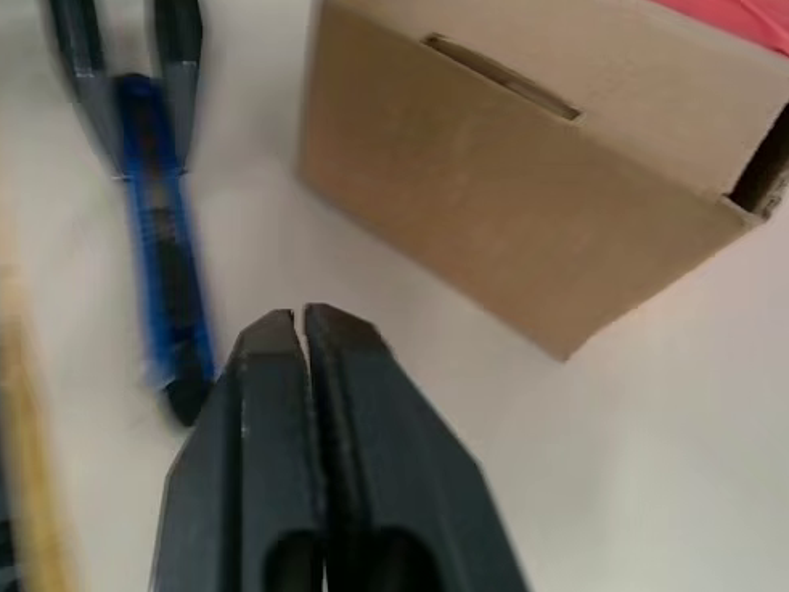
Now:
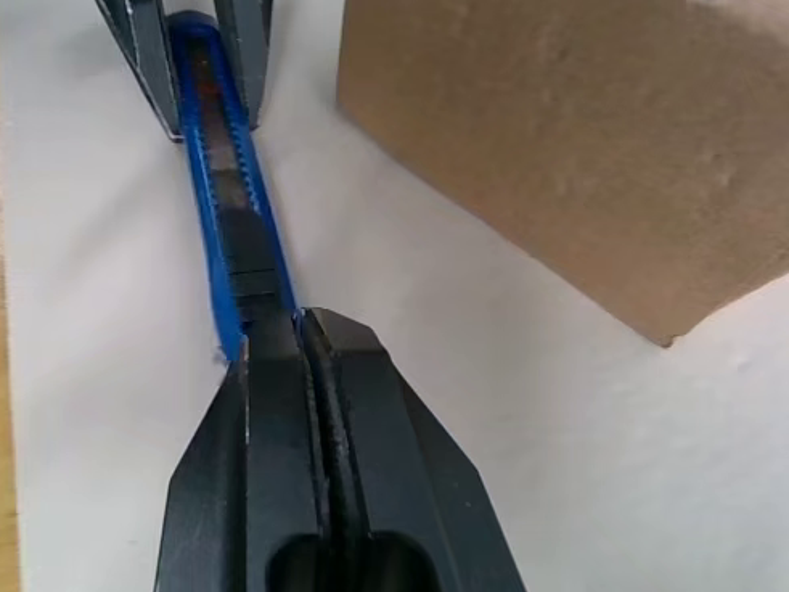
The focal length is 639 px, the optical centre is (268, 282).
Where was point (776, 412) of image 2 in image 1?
[645, 407]
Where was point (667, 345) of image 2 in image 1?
[565, 360]
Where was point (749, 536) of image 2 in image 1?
[628, 502]
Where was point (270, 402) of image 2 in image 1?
on the gripper
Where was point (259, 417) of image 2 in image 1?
on the gripper
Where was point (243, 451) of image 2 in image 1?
on the gripper
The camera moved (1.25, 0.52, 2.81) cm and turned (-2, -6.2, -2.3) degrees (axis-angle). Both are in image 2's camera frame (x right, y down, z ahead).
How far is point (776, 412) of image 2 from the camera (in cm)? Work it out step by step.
In image 1: (645, 407)
Lens distortion: too large to triangulate
Depth: about 12.4 cm
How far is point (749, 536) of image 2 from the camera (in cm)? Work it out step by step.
In image 1: (628, 502)
Lens distortion: too large to triangulate
Depth: about 11.3 cm
